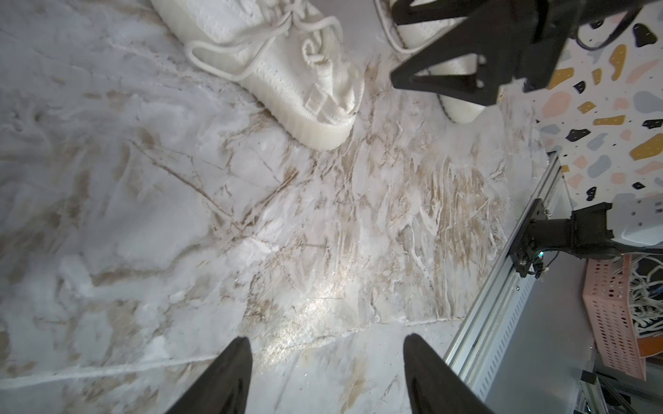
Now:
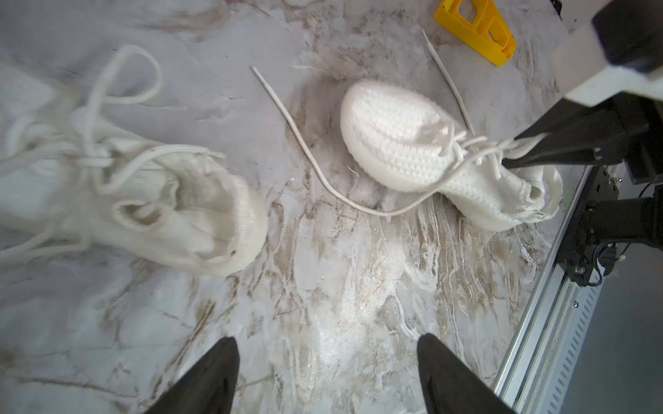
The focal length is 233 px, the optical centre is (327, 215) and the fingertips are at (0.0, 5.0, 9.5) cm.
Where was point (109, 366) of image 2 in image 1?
[218, 183]
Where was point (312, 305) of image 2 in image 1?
[359, 206]
